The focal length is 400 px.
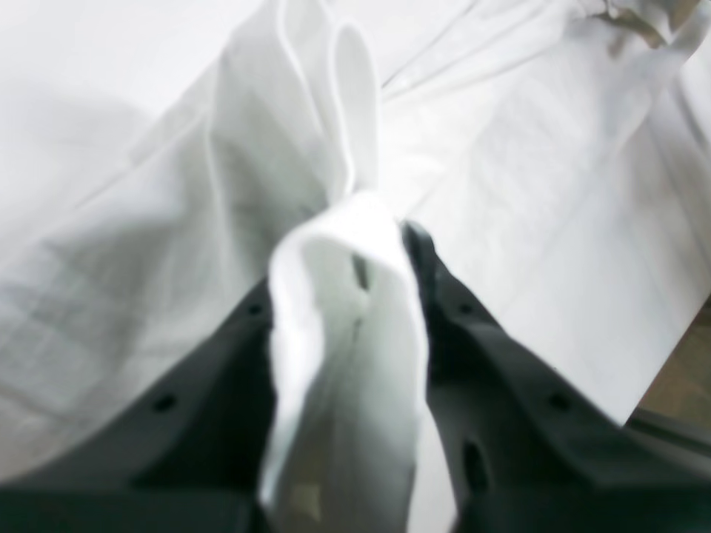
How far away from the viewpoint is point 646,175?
0.935 ft

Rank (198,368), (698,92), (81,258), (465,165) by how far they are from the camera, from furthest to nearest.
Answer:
(698,92) → (465,165) → (81,258) → (198,368)

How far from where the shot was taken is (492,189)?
0.783 feet

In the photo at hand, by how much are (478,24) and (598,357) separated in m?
0.225

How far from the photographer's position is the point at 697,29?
0.980ft

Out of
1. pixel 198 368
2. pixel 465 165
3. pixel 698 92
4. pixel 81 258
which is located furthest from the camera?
pixel 698 92

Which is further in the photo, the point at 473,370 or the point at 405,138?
the point at 405,138

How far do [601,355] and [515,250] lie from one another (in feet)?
0.321

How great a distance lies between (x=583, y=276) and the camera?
0.260m

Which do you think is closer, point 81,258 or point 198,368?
point 198,368

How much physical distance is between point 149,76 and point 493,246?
195 mm

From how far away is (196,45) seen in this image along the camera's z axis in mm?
188

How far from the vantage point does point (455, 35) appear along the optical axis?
0.780 feet

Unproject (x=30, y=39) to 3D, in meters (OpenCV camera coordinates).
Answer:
(-0.138, -0.096, 0.173)

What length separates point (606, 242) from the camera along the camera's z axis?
0.268 m

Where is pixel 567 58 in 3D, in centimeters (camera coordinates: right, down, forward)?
(14.3, -14.0, 26.7)

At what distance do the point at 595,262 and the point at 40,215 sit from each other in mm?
308

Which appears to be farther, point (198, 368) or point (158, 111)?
point (158, 111)

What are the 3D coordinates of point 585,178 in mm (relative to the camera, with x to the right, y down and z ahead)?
(155, -59, 265)

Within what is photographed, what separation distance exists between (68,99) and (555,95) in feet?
0.895

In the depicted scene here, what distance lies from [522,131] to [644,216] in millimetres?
117

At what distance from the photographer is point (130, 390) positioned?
17.6 cm

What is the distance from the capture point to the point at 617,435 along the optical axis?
0.055 metres
